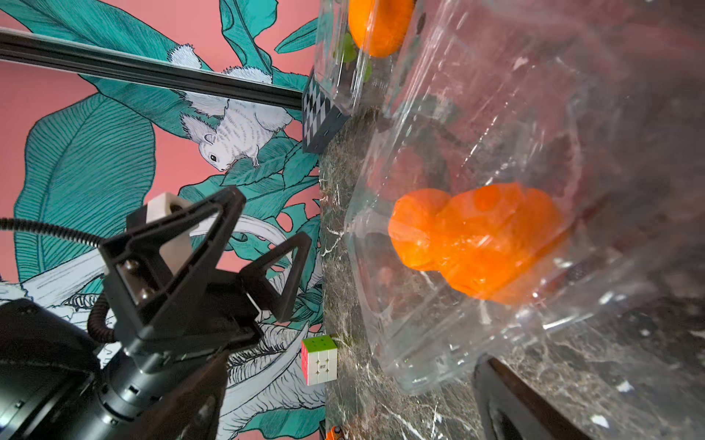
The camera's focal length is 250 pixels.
Compared to the orange at (385, 34), is the container at (544, 109) more to the left or to the right in this photo? Answer in JSON.
=> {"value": "right"}
Is the orange at (385, 34) at a smaller or larger distance from the camera than the container at (544, 109)? Say closer or farther. Answer in JSON.
=> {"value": "farther"}
Does the container at (544, 109) need to move down or up in the image so that it reaches the orange at (385, 34)? Answer in JSON.
=> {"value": "up"}
